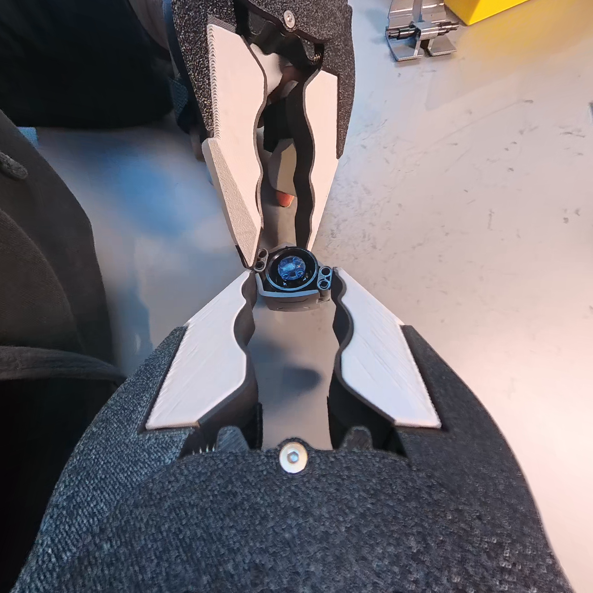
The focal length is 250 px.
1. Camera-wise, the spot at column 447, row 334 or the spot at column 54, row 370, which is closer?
the spot at column 54, row 370
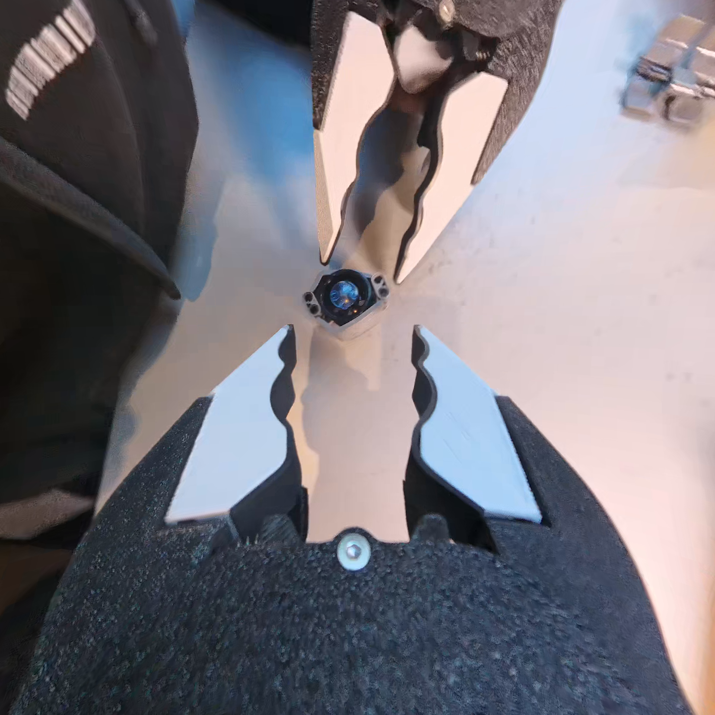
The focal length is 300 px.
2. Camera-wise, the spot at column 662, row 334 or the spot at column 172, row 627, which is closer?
the spot at column 172, row 627
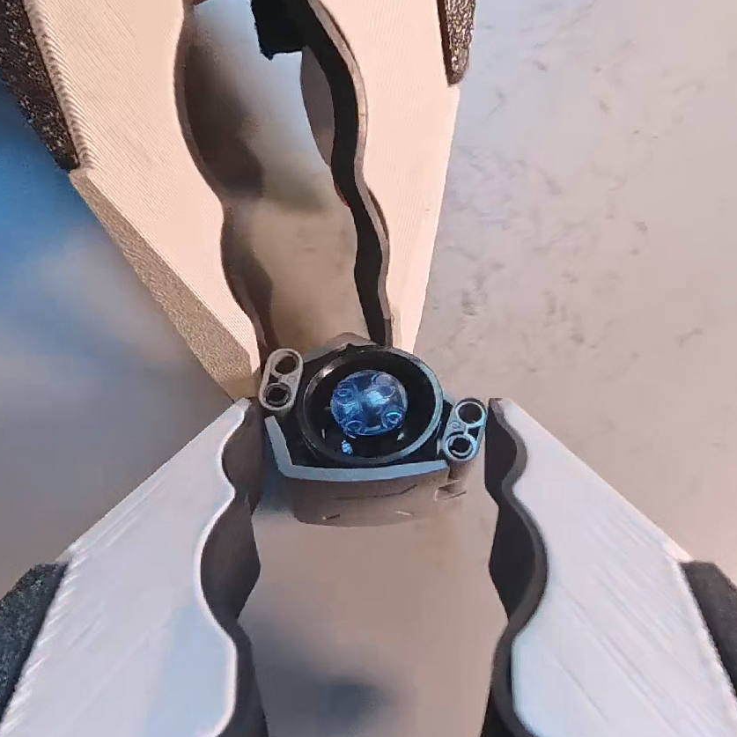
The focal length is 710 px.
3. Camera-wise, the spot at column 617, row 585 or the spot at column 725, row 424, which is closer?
the spot at column 617, row 585
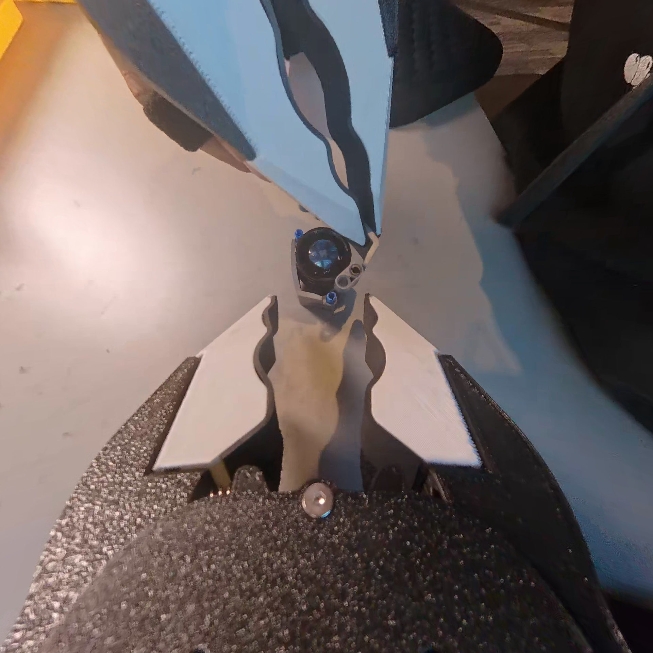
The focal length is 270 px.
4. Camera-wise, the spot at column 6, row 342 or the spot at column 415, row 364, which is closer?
the spot at column 415, row 364
